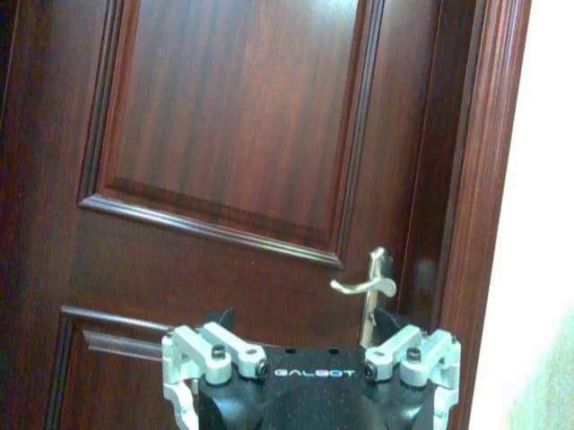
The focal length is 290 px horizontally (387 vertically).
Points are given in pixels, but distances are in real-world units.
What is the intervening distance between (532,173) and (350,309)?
0.348m

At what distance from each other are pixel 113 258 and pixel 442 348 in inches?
18.91

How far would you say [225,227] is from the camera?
1.631 ft

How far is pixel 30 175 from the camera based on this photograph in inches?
17.17

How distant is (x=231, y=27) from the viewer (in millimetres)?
487

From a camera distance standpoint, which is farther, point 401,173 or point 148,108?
point 401,173

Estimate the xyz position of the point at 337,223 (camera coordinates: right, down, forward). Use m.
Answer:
(0.086, 0.006, 0.531)

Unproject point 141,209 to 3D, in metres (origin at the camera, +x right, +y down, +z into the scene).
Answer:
(-0.241, -0.012, 0.470)

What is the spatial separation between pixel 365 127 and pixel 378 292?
227 mm

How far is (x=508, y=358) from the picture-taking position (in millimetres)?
480

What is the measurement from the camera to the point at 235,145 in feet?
1.621

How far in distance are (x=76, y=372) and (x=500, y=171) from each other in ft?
2.313

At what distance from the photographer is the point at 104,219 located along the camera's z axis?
1.510 feet

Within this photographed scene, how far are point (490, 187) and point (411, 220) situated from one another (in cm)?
13.1

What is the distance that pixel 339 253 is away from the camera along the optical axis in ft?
1.751

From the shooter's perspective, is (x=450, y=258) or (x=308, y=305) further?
(x=308, y=305)

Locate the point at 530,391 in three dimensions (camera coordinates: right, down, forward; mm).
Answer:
(406, 218, 488)

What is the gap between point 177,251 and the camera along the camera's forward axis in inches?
19.06

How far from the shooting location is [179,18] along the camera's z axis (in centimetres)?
47.0

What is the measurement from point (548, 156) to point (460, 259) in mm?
214

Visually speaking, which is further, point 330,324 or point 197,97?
point 330,324
